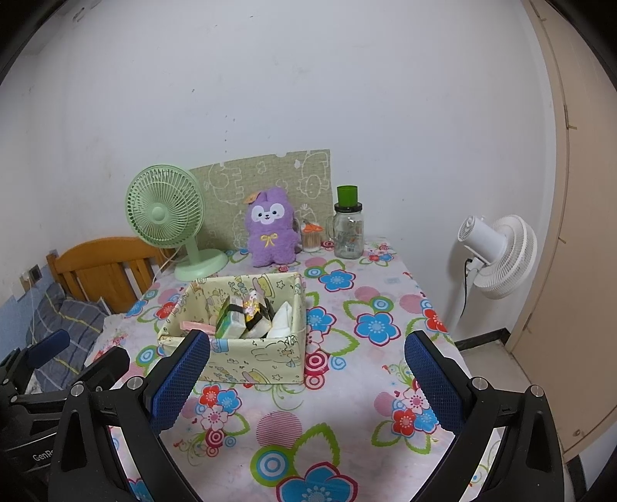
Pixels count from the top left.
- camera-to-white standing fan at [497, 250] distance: 55cm
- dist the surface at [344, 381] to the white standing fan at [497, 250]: 62cm
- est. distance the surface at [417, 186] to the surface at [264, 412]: 73cm
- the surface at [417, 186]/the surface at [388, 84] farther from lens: the surface at [417, 186]
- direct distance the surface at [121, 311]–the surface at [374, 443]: 115cm
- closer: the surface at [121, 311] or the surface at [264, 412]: the surface at [264, 412]
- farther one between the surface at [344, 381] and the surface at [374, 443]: the surface at [344, 381]
